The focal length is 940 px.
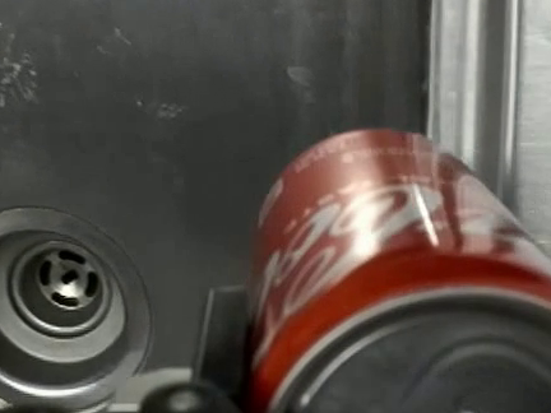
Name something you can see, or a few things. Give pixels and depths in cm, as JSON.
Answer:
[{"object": "can", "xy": [376, 224], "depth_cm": 14.6}]

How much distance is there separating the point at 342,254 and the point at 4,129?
32.4 cm

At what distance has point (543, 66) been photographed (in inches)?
10.62

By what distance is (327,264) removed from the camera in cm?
14.0

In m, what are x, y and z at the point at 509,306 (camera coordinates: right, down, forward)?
(0.031, 0.013, 0.125)

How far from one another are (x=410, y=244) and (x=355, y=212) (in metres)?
0.019

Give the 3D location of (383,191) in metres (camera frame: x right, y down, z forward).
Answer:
(0.018, -0.002, 0.158)

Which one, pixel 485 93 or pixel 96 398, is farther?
pixel 96 398

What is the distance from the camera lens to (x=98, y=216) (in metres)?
0.443

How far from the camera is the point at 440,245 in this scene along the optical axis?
0.134m

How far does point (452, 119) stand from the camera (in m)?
0.287

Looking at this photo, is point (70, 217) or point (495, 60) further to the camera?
point (70, 217)

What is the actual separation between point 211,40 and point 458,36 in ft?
0.514

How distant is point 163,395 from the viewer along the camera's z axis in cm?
12.4

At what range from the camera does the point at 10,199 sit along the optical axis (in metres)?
0.443

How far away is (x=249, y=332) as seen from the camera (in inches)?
5.80

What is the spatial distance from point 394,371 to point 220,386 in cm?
2.4

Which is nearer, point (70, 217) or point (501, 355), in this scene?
point (501, 355)
